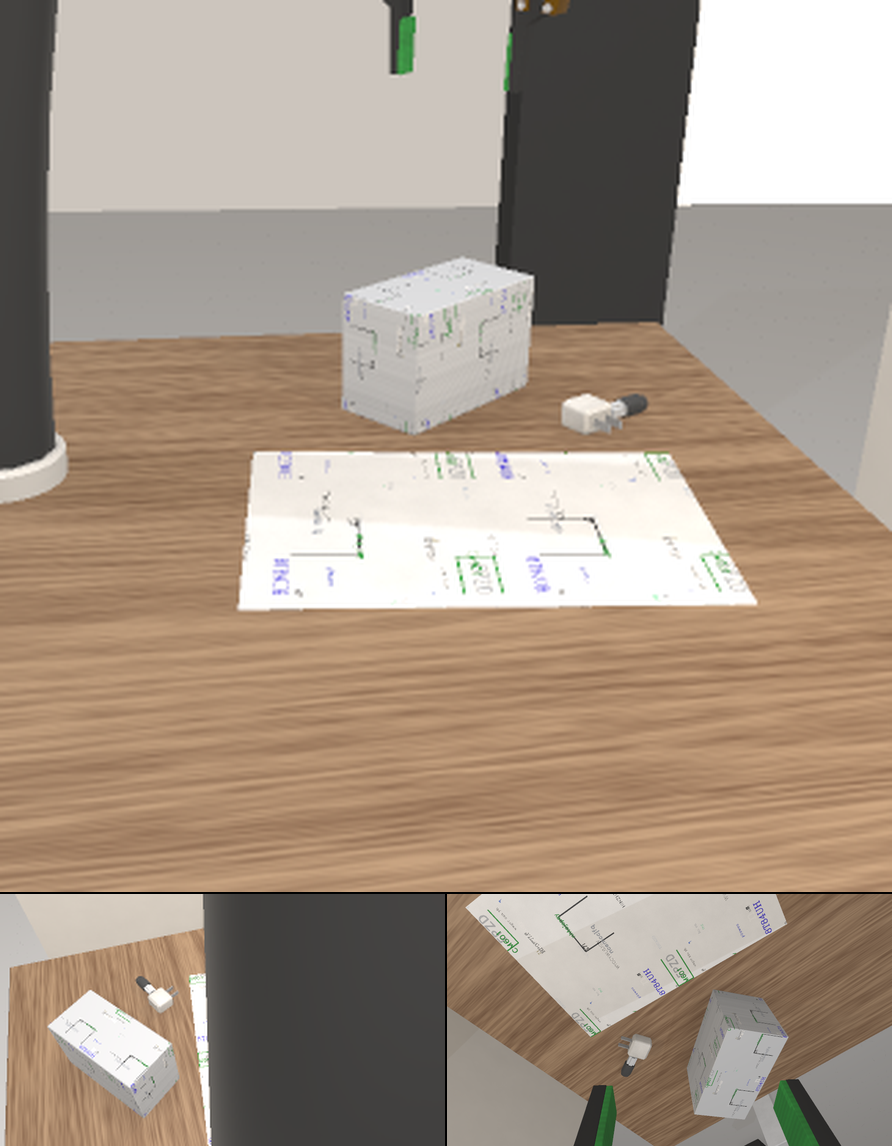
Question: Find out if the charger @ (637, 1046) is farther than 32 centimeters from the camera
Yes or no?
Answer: Yes

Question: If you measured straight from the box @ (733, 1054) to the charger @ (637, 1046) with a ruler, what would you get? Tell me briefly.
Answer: Straight-line distance, the box @ (733, 1054) to the charger @ (637, 1046): 14 centimeters.

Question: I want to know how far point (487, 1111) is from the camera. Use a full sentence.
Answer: The estimated depth of point (487, 1111) from the camera is 61 centimeters.

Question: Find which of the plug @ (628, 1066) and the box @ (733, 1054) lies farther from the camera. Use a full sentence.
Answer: Between the plug @ (628, 1066) and the box @ (733, 1054), the object deeper in the scene is the plug.

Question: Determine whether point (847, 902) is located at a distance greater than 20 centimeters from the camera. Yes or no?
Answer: Yes

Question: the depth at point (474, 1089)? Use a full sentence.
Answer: In camera coordinates, point (474, 1089) has a depth of 62 centimeters.

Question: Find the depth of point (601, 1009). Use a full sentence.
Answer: The depth of point (601, 1009) is 40 centimeters.

